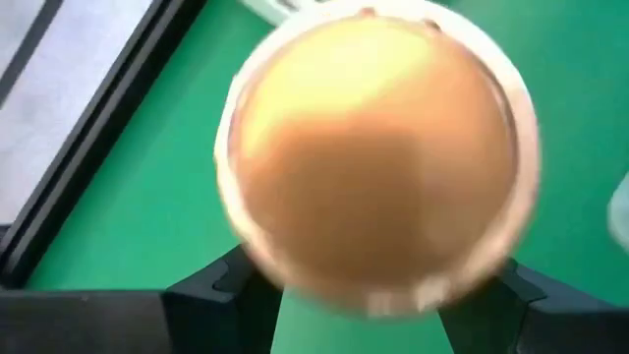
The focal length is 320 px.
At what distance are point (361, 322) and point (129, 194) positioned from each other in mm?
184

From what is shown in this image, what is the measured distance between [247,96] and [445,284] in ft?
0.179

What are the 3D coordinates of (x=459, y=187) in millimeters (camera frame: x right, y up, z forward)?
(28, -1, 62)

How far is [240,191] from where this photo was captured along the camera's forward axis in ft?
0.206

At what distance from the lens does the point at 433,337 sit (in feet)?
0.632

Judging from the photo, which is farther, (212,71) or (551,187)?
(212,71)

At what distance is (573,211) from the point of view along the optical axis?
18.3cm

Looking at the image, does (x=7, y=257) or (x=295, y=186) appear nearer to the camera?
(x=295, y=186)

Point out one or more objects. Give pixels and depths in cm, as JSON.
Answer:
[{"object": "tan-lidded jar", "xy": [379, 156], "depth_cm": 6.2}]

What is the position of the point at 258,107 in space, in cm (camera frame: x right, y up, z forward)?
(-1.2, 1.5, 6.4)

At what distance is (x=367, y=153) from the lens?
63 mm

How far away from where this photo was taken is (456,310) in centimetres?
8.1

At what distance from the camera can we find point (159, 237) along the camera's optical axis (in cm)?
22.3

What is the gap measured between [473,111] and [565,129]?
169 millimetres

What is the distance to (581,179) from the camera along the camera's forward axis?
183mm

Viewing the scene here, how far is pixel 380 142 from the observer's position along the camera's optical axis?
0.205ft

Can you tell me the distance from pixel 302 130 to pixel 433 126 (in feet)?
0.085

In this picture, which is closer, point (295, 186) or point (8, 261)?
point (295, 186)
